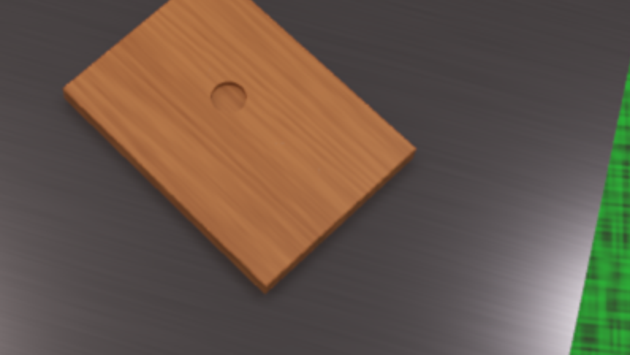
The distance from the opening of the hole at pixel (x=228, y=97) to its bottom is 0.3 centimeters.
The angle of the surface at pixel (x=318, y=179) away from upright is 90°.
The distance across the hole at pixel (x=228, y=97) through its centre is 1.5 centimeters.
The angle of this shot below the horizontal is 66°.
